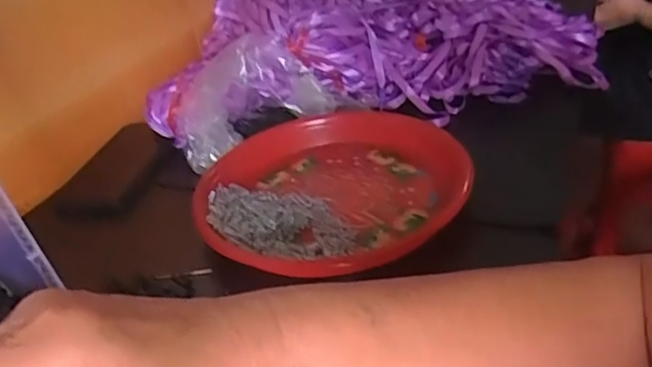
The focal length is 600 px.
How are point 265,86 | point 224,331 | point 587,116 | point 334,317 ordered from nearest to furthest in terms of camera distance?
1. point 224,331
2. point 334,317
3. point 265,86
4. point 587,116

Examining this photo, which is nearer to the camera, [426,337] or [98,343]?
[98,343]

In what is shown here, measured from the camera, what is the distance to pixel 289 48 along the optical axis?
26.23 inches

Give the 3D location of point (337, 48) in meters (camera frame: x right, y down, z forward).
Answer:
(0.012, -0.148, 0.670)

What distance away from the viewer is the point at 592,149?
115.4 cm

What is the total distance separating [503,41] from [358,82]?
0.170 m

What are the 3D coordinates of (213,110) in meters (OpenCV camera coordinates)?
(-0.115, -0.075, 0.620)

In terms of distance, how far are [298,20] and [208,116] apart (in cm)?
15.3

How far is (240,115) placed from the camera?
0.680 meters

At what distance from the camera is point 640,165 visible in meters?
1.179

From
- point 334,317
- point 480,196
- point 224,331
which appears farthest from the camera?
point 480,196

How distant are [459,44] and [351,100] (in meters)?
0.143

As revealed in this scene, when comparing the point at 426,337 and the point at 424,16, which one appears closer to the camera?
the point at 426,337

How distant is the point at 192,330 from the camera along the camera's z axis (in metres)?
0.226

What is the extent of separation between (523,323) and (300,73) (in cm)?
43.2

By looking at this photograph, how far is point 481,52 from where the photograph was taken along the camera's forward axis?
2.187 feet

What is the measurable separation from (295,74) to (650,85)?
69.3 cm

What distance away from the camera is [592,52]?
0.726 m

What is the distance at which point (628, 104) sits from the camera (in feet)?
3.452

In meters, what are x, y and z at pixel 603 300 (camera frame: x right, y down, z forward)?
(0.137, 0.058, 0.297)

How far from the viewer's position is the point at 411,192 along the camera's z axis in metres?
0.530

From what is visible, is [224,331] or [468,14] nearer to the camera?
[224,331]

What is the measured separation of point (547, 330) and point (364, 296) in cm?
9.0
